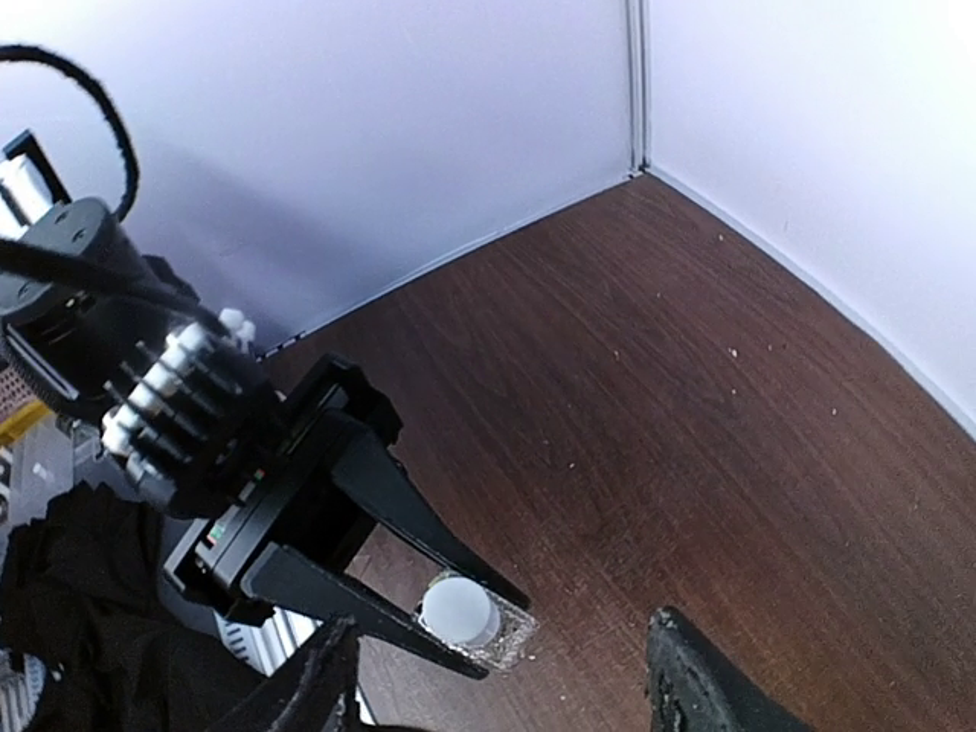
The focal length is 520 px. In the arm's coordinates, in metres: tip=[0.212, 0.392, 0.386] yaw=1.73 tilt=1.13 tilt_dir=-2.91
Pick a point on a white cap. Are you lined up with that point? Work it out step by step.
White cap: at (459, 613)
Where the gripper would land if lowered straight down: (569, 708)
Offset right in the picture: about -0.018 m
Offset up in the picture: about 0.014 m
Picture right, in the arm's axes = (cos(yaw), sin(yaw)) = (cos(1.73), sin(1.73)) = (-0.159, 0.987)
Picture up, in the arm's axes = (-sin(yaw), cos(yaw)) = (-0.987, -0.159)
Move = offset right * picture right + offset up * picture up = -0.018 * (-0.159, 0.987) + 0.014 * (-0.987, -0.159) = (-0.011, -0.020) m
New position = tip + move = (0.212, 0.392) + (-0.011, -0.020) = (0.201, 0.372) m
Length of the move = sqrt((-0.011)^2 + (-0.020)^2) = 0.023 m
Lined up (within 0.02 m)? 0.023 >= 0.02, so no
